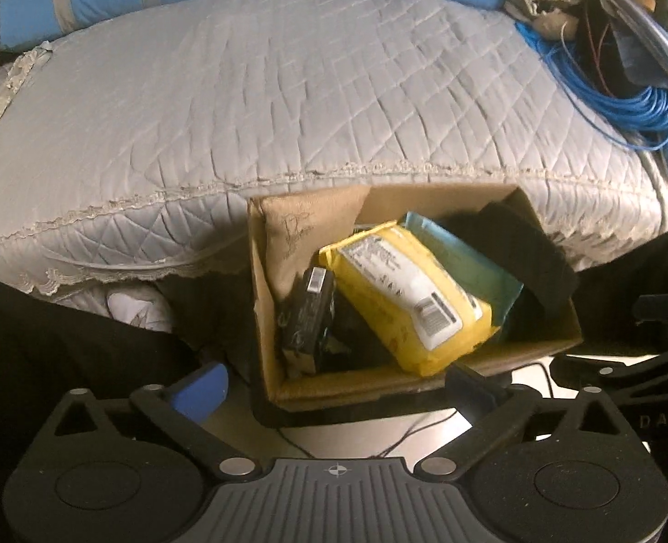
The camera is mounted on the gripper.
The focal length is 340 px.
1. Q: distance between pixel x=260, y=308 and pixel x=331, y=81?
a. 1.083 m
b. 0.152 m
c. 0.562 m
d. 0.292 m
d. 0.292 m
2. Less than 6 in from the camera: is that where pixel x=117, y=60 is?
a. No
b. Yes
a. No
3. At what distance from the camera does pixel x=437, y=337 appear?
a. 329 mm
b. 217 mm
b. 217 mm
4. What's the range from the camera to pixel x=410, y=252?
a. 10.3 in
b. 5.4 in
a. 10.3 in
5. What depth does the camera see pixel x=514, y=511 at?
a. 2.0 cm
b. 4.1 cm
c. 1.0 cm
b. 4.1 cm
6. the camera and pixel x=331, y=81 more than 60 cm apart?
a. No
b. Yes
a. No
